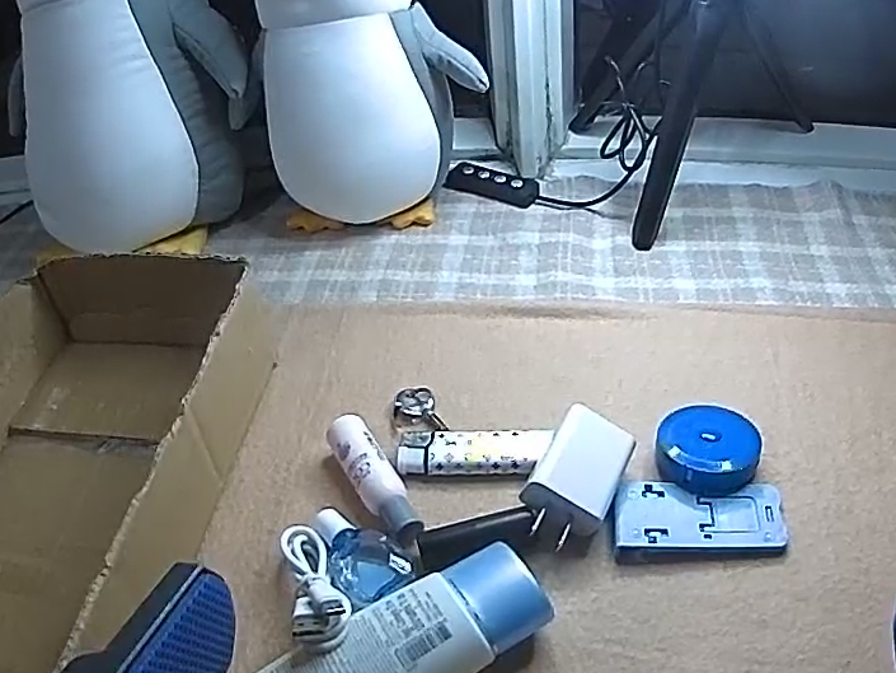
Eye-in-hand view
### Which direction, right or left, is a sideways-moving arm going if it passes over the white charger @ [580, 463] before the pink tube @ [359, 463]?
left

### If I tell someone standing where the camera is to look right of the pink tube @ [359, 463] to find the white charger @ [580, 463], is that correct advice?
yes

